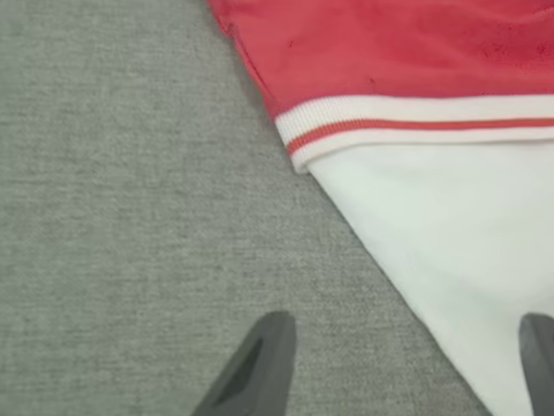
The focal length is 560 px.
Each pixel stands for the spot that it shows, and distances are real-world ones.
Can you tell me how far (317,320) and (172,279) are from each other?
0.116ft

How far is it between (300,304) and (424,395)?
37mm

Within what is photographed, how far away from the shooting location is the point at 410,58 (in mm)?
187

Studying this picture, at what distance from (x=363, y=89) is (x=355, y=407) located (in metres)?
0.09

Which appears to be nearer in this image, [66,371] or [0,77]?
[66,371]

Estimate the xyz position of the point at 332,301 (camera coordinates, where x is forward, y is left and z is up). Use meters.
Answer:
(0.136, -0.014, -0.023)

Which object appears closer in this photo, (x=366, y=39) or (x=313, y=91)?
(x=313, y=91)

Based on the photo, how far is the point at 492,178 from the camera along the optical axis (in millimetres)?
158

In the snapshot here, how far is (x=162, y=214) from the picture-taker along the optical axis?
149mm

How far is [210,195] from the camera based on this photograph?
15.5 centimetres

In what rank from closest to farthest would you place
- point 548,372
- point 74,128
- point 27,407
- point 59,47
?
point 548,372, point 27,407, point 74,128, point 59,47

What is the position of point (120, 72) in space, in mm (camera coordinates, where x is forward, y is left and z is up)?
(183, 44, 39)

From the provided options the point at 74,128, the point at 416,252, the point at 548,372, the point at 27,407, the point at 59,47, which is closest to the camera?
the point at 548,372

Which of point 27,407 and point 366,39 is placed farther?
point 366,39

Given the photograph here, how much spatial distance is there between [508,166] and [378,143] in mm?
40

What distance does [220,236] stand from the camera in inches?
5.76

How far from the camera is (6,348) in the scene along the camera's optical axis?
4.87 inches

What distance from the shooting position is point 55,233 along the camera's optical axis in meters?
0.14

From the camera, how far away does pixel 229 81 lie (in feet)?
0.61

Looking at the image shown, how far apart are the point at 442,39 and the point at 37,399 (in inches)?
6.43

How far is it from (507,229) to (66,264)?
111 millimetres

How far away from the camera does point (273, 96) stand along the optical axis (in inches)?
6.58

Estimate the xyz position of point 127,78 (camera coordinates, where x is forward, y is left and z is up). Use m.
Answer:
(0.181, 0.042, 0.036)
